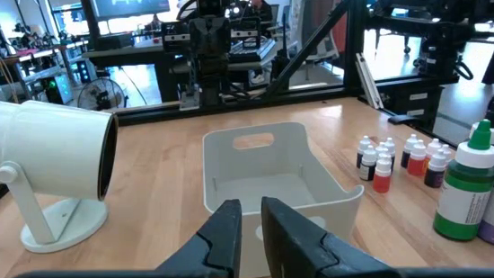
To close the horizontal gap between the green cap @ (480,143) and the gripper by moving only the gripper, should it be shifted right or left?
Right.
Which side of centre would the green-tipped bottle @ (471,172) appear on in a copy of this photo wrongly mirrored left-to-right once, left or right?
Left.
If you faced the camera, which of your ears, right or left, would be nearer to the green-tipped bottle @ (471,172)?
Left.
After mirroring the image left-to-right, on which side of the gripper, right or left, would the green cap @ (480,143) sit?
Left.
